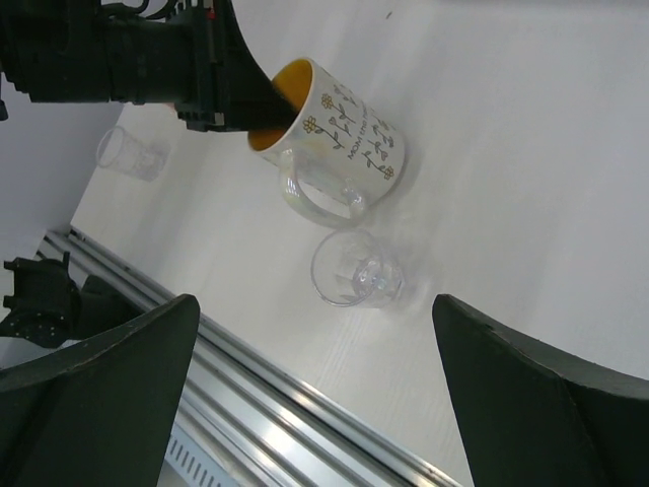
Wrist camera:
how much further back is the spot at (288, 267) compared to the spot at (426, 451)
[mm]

~116 mm

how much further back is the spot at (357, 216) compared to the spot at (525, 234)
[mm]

~70 mm

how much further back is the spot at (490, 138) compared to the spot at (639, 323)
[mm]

~85 mm

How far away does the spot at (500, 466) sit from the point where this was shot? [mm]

~95 mm

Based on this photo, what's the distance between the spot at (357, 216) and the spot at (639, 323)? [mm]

~231 mm

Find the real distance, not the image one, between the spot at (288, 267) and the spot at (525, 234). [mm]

~231 mm

